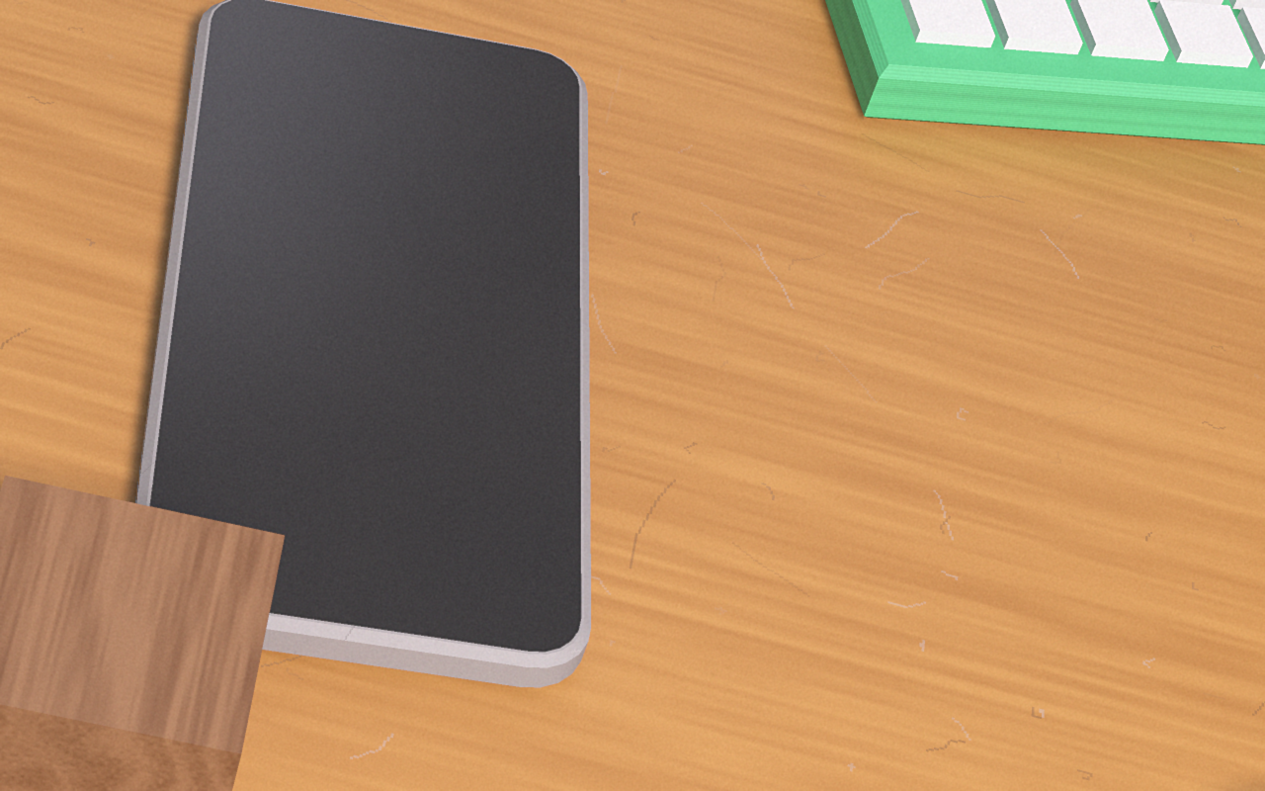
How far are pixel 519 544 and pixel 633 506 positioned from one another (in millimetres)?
31

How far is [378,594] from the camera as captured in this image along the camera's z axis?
0.502 metres

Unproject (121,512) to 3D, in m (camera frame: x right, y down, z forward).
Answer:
(-0.074, 0.017, 0.457)

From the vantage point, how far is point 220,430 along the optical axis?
0.518 m

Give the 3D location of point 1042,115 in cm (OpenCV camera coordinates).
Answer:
(8.2, -5.6, 63.5)

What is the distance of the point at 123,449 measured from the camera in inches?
20.51

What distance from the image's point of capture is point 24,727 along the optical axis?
1.415ft

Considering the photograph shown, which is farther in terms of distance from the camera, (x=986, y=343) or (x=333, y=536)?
(x=986, y=343)

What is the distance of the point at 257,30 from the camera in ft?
1.937

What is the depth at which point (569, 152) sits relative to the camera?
0.588 m

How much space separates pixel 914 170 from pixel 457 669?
6.72 inches

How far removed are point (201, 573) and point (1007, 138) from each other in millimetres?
242

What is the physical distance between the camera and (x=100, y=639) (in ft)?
1.443

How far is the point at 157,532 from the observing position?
0.456 meters

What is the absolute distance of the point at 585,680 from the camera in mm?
511

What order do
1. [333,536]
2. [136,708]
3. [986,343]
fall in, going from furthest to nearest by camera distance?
[986,343] > [333,536] > [136,708]

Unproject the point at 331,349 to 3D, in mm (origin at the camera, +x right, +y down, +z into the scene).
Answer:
(-51, -8, 537)

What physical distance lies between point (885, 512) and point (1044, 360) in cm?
5.7

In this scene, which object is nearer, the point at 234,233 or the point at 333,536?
the point at 333,536

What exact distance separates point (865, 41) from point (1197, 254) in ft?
0.255

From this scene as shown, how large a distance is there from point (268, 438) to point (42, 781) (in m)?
0.095

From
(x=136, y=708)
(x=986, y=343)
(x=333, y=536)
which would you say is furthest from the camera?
(x=986, y=343)
